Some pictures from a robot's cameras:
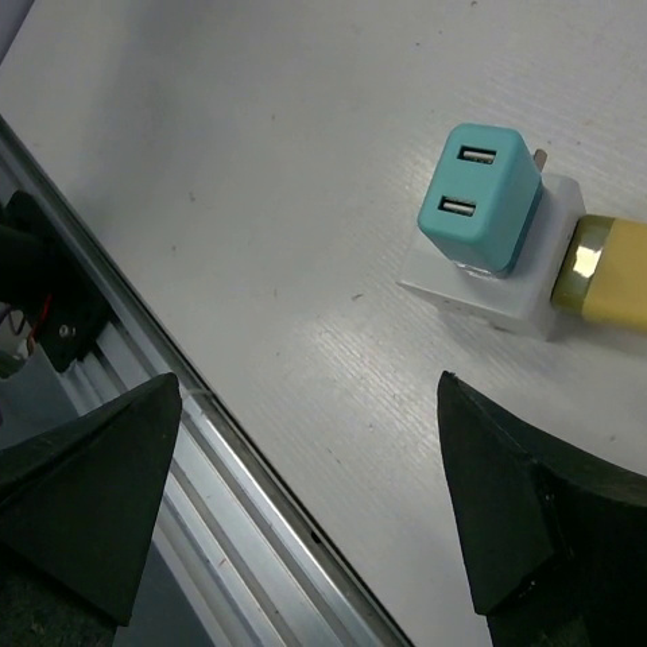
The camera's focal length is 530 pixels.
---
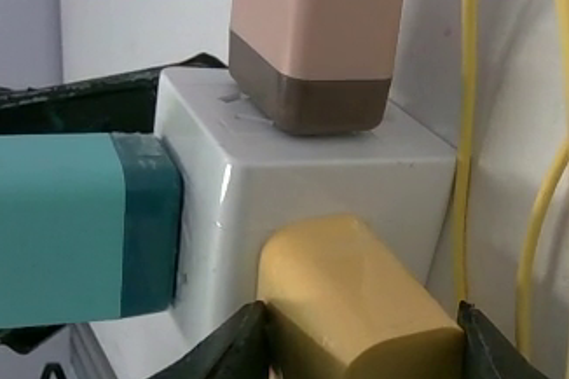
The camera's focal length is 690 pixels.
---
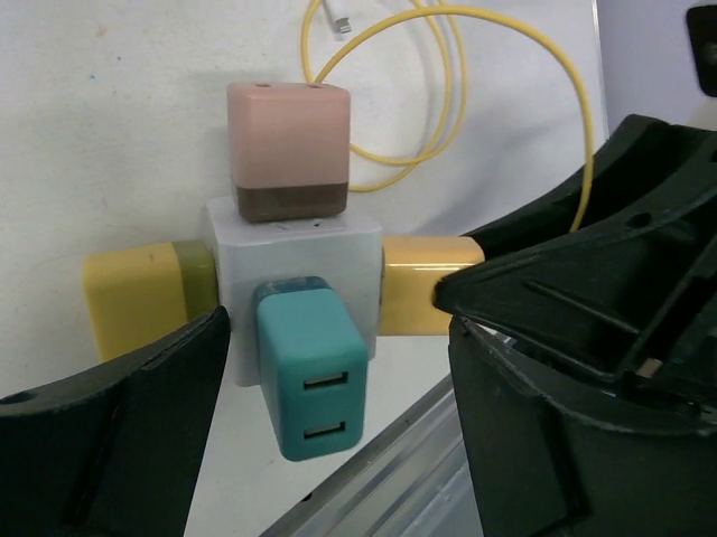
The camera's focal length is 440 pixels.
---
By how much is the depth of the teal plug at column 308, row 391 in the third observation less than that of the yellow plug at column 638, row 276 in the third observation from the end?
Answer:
8.4 cm.
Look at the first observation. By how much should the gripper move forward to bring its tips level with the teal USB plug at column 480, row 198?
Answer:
5.7 cm.
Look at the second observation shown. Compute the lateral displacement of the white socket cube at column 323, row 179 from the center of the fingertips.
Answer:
0.8 cm to the left.
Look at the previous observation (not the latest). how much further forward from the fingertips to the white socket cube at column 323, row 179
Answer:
2.1 cm.
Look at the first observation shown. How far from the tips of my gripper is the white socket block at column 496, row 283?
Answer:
9.7 cm.
